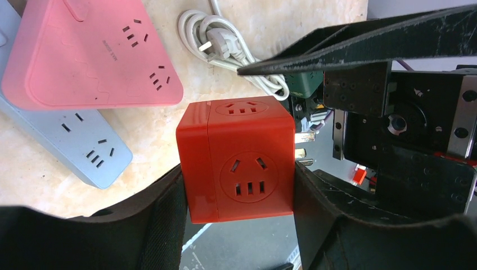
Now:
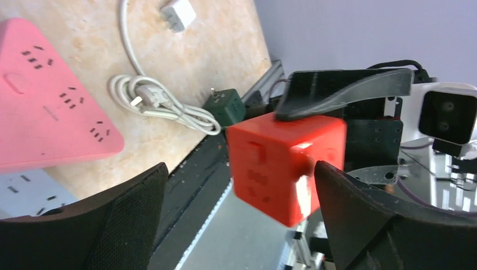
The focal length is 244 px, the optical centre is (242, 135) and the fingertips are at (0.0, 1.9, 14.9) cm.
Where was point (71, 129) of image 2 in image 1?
[130, 72]
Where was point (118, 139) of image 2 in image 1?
[178, 88]
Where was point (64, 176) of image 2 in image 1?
[117, 117]
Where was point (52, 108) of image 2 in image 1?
[112, 44]
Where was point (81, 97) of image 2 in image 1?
[146, 33]
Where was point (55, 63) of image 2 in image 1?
out of view
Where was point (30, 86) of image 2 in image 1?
[91, 13]
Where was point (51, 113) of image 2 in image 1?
[110, 51]
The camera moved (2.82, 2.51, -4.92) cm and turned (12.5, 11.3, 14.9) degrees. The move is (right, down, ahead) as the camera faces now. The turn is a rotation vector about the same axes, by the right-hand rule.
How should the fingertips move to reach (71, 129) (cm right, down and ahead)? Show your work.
In image 1: (130, 72)
Lens distortion: small
Without the rotation = (130, 72) rotated by (-12.5, -11.3, -14.9) degrees = (61, 162)
Disparity in y = 162 − 129 = 33 px
Pixels from centre = 162 − 135 = 27 px
Depth = (focal length × move down − pixels from centre × move ahead) / disparity = (244 × 2.51 − 27 × (-4.92)) / 33 = (612.44 − (-132.84)) / 33 = 745.28 / 33 = 22.6 cm
Right of the camera ≈ -16.0 cm
Down from the camera ≈ -0.6 cm
From the fingertips = (right, down, depth) − fingertips = (-16.0, -0.6, 22.6) − (0.0, 1.9, 14.9) = (-16.0, -2.5, 7.7) cm
Is that point where the fingertips would close? no
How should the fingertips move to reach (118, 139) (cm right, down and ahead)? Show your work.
In image 1: (178, 88)
Lens distortion: small
Without the rotation = (178, 88) rotated by (-12.5, -11.3, -14.9) degrees = (121, 166)
Disparity in y = 166 − 139 = 27 px
Pixels from centre = 166 − 135 = 31 px
Depth = (focal length × move down − pixels from centre × move ahead) / disparity = (244 × 2.51 − 31 × (-4.92)) / 27 = (612.44 − (-152.52)) / 27 = 764.96 / 27 = 28.3 cm
Right of the camera = (x − centre x) × depth / focal length = (118 − 242) × 28.3 / 244 = -14.4 cm
Down from the camera = (y − centre y) × depth / focal length = (139 − 135) × 28.3 / 244 = 0.5 cm
From the fingertips = (right, down, depth) − fingertips = (-14.4, 0.5, 28.3) − (0.0, 1.9, 14.9) = (-14.4, -1.4, 13.4) cm
Is that point where the fingertips would close? no
